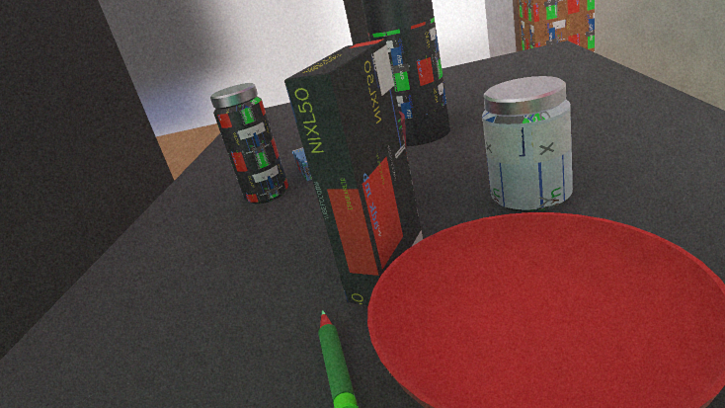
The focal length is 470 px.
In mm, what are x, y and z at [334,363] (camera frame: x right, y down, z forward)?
(-18, 103, 306)

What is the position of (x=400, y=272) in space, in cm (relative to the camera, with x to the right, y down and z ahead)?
(2.6, 4.8, 33.6)

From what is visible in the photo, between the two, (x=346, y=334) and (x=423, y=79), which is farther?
(x=423, y=79)

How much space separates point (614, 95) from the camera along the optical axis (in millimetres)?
665

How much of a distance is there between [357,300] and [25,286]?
624 millimetres

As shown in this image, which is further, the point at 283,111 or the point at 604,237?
the point at 283,111

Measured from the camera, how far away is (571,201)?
1.469ft

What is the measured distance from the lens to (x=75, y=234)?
0.833 meters

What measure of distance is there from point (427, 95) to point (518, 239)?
0.323 m

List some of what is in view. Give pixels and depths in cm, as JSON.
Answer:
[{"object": "marker", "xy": [337, 371], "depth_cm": 29.8}, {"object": "bowl", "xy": [555, 331], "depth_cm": 30.6}, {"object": "jar", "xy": [528, 143], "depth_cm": 40.9}, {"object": "box", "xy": [357, 161], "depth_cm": 31.9}]

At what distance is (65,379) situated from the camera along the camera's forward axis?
36.6cm

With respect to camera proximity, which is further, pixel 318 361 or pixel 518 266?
pixel 518 266

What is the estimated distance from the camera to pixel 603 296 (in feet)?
1.038

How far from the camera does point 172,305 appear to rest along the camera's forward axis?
1.411 feet

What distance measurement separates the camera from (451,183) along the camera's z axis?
0.533 metres

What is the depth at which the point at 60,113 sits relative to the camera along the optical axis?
84.6 cm

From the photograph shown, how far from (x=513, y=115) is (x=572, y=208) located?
10.4 cm

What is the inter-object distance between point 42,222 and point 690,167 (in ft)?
2.936
